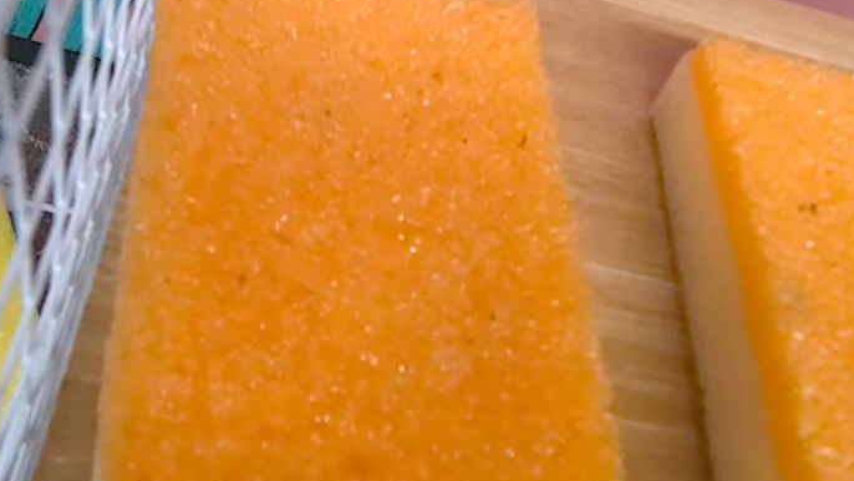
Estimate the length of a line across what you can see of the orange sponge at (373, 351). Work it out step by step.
Physical span: about 6.6 cm
Edge pixels: (114, 319), (605, 380)
Apparent span = sqrt((605 - 114)^2 + (380 - 319)^2) = 495 px
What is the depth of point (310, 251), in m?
0.118
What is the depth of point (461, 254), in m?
0.122
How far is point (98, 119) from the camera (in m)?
0.130
